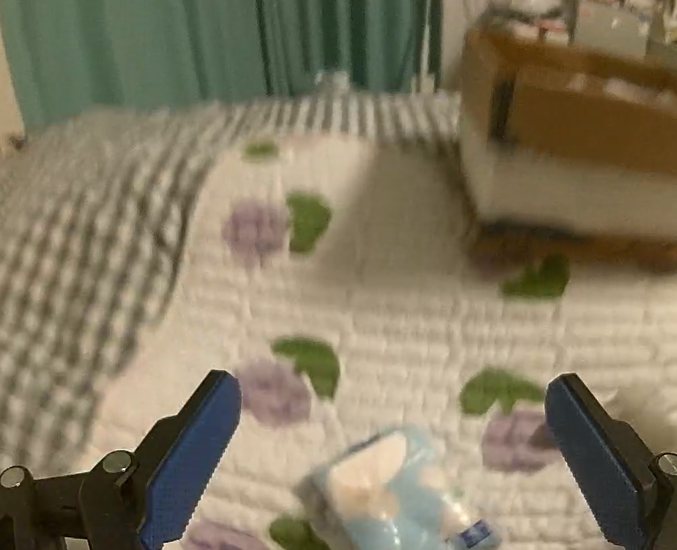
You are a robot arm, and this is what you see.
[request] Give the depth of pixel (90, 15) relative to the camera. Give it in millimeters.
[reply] 685 mm
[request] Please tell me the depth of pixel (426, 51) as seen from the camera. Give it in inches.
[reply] 69.3 in
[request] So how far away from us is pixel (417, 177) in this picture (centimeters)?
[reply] 27.7 cm
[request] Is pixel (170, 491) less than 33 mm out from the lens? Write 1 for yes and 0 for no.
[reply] 0
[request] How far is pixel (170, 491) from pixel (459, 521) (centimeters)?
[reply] 12.5 cm
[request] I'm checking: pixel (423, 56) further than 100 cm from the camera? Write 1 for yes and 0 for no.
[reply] 1
